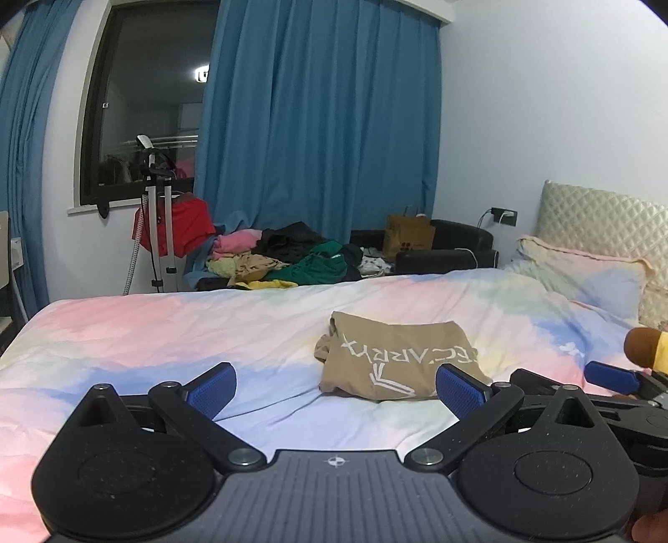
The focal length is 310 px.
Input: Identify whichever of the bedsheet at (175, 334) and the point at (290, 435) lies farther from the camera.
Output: Comparing the bedsheet at (175, 334) with the point at (290, 435), the object at greater depth is the bedsheet at (175, 334).
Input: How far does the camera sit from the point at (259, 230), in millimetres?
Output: The camera sees the point at (259, 230) at a depth of 1647 millimetres.
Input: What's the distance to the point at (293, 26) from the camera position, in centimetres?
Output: From where the picture was taken, the point at (293, 26) is about 129.8 centimetres away.
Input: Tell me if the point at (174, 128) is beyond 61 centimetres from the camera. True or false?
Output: True.
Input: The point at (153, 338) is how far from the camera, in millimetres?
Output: From where the picture was taken, the point at (153, 338) is about 513 millimetres away.
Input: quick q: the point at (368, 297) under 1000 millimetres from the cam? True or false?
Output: True.
